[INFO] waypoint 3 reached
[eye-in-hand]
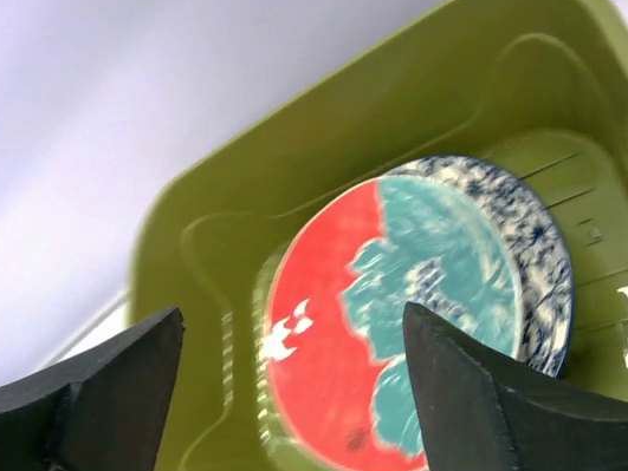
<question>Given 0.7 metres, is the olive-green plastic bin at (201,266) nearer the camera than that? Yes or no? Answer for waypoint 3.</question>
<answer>yes</answer>
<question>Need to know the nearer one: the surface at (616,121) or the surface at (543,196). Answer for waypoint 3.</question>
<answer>surface at (616,121)</answer>
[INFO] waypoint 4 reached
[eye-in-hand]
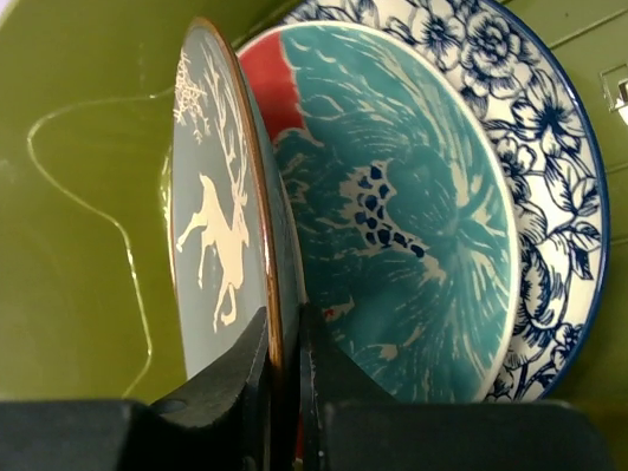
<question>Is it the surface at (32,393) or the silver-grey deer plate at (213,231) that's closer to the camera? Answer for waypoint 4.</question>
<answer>silver-grey deer plate at (213,231)</answer>
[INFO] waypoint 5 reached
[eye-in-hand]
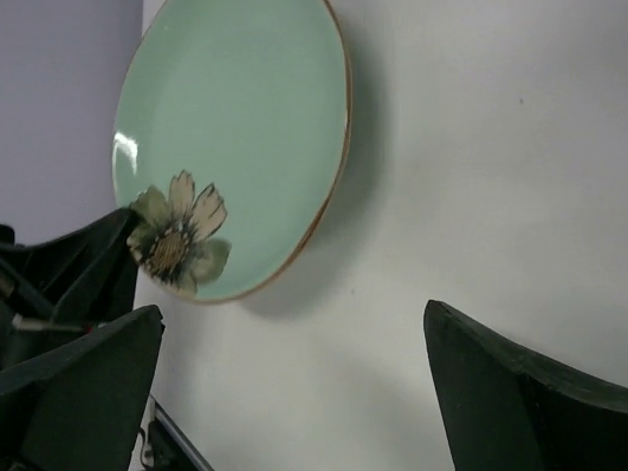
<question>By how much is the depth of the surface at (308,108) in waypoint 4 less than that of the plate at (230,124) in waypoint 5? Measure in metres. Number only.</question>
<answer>0.076</answer>
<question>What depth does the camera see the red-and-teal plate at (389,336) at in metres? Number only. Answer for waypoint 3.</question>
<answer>0.332</answer>
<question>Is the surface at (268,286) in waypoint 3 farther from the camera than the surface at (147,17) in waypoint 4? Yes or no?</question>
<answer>yes</answer>
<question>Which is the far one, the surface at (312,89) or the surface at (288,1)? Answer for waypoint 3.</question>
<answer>surface at (288,1)</answer>
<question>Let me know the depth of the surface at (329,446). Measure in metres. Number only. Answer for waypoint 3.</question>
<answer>0.321</answer>
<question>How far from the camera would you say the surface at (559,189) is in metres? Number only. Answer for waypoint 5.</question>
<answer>0.168</answer>
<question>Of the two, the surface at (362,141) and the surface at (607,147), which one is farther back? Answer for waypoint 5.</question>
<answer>surface at (362,141)</answer>
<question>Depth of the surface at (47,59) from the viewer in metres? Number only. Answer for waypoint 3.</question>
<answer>0.440</answer>
